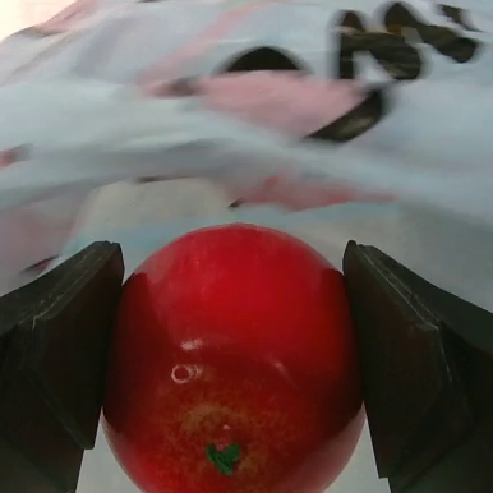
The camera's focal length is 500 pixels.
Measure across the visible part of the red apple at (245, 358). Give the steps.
True span ≈ 5.5 cm
Edges: (111, 358), (355, 358)
Apparent span = 355 − 111 = 244 px
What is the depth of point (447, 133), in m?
0.18
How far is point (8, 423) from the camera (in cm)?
7.2
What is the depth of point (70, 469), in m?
0.10
